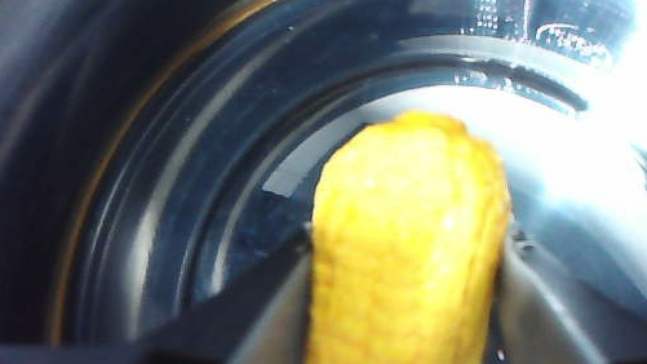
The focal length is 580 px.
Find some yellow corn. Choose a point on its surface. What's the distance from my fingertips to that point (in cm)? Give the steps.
Where the fingertips would meet: at (408, 239), depth ≈ 13.4 cm
Yellow corn: at (412, 212), depth ≈ 10.5 cm
Forward = object depth - fingertip depth = 10.5 - 13.4 = -2.9 cm
Right of the fingertips ≈ 0.1 cm
Down from the fingertips ≈ -1.0 cm
Total distance = √(forward² + right² + down²) = √((-2.9)² + 0.1² + (-1.0)²) = 3.1 cm
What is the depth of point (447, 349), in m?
0.102
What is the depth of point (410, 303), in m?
0.101
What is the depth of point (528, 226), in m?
0.159
